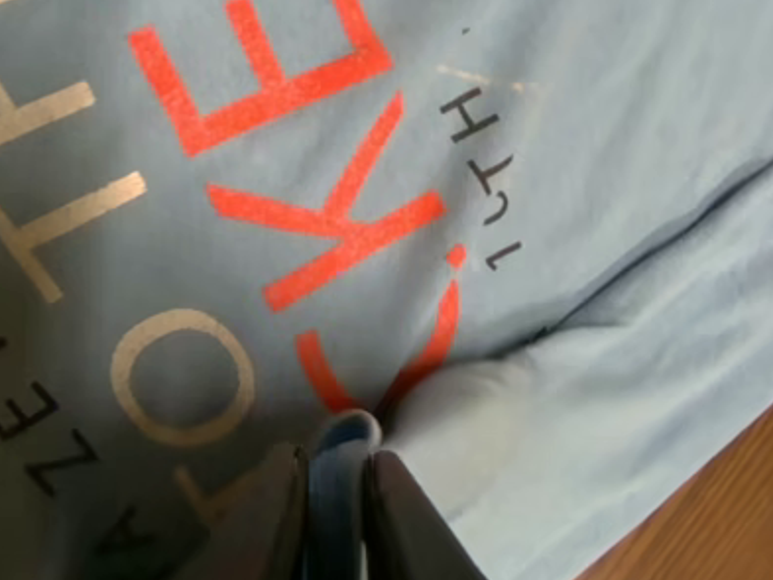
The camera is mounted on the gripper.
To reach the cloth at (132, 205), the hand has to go left.
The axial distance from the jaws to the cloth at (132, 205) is 64 millimetres.
